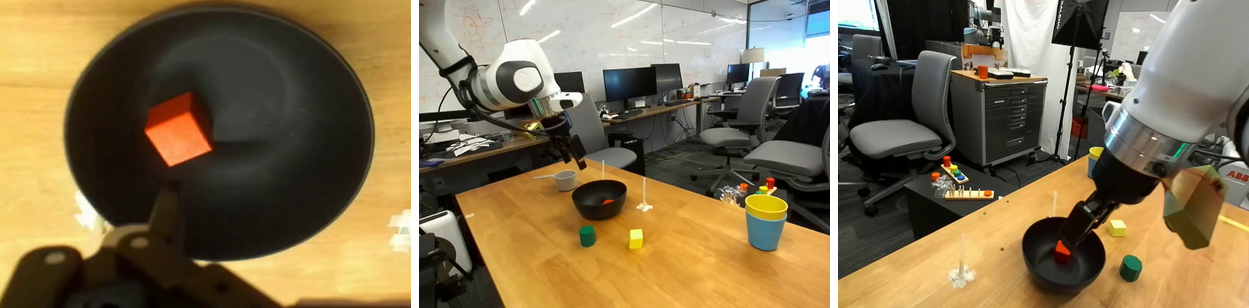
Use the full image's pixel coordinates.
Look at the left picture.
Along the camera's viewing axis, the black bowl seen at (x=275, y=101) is 30.9 cm out.
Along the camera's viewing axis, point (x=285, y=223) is 30.3 cm out.
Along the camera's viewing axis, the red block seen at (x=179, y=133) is 28.3 cm out.
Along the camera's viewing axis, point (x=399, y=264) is 40.8 cm out.
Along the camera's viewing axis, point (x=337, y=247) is 39.8 cm out.
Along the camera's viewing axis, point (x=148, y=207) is 31.4 cm out.
